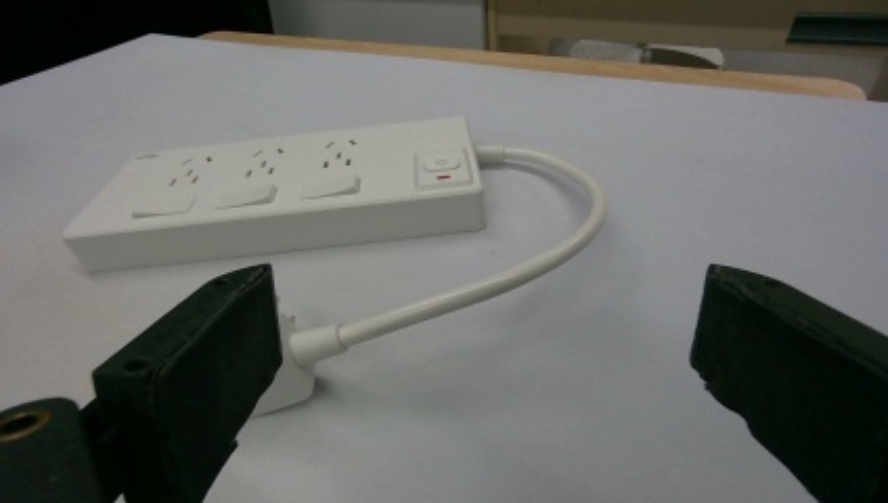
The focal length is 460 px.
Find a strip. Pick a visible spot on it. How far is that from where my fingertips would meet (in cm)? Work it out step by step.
Where the fingertips would meet: at (479, 277), depth ~ 11.2 cm
Strip: at (283, 189), depth ~ 23.8 cm
Ahead = object depth - fingertip depth = 23.8 - 11.2 = 12.6 cm
Right of the fingertips ~ -9.2 cm
Down from the fingertips ~ -3.9 cm
Distance = sqrt(ahead**2 + right**2 + down**2) = sqrt(12.6**2 + (-9.2)**2 + (-3.9)**2) = 16.1 cm
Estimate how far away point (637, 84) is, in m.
0.354
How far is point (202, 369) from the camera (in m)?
0.067
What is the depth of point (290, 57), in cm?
49.0
